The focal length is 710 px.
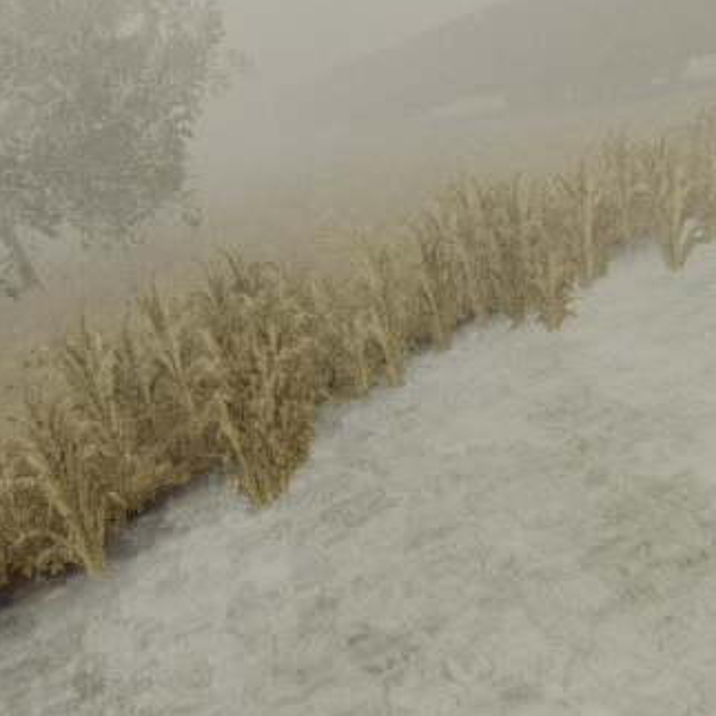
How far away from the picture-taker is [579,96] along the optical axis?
2945cm

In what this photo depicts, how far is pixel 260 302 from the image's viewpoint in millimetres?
6775

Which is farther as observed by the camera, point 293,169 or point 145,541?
point 293,169

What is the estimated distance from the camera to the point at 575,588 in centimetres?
553

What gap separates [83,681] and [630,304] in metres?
7.64

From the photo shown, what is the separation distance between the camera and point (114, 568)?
270 inches

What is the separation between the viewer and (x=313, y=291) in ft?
29.7

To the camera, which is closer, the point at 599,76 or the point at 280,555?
the point at 280,555

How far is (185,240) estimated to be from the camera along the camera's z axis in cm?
2200

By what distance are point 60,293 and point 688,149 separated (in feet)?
51.5

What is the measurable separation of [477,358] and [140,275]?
11125 mm

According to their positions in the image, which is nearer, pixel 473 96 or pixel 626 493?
pixel 626 493

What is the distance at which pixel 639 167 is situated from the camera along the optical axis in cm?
956

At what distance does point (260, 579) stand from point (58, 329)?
9.74 meters

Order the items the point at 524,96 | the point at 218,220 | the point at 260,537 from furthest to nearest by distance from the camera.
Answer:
the point at 524,96, the point at 218,220, the point at 260,537

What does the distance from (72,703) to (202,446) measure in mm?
3206

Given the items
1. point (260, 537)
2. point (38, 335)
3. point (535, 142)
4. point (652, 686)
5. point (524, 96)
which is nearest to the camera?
point (652, 686)

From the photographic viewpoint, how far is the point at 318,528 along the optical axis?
680cm

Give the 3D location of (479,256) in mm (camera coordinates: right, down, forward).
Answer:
(1609, -1388, 9307)

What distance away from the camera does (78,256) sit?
25.7 metres

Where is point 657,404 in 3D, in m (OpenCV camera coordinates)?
(3.05, 0.43, 7.41)

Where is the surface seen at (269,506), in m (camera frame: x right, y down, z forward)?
(-0.85, 1.37, 7.01)
